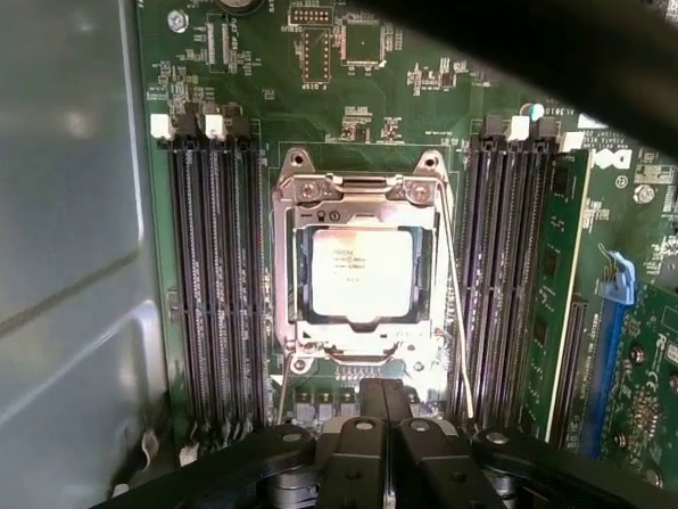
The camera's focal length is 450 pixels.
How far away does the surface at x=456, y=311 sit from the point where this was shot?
0.203 metres
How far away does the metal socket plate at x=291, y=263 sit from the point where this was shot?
0.196 metres
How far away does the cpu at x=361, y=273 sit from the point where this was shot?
0.193 metres
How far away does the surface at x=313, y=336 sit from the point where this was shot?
0.199 metres
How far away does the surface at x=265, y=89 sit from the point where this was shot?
0.182 metres
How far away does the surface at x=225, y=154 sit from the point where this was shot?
0.184 metres
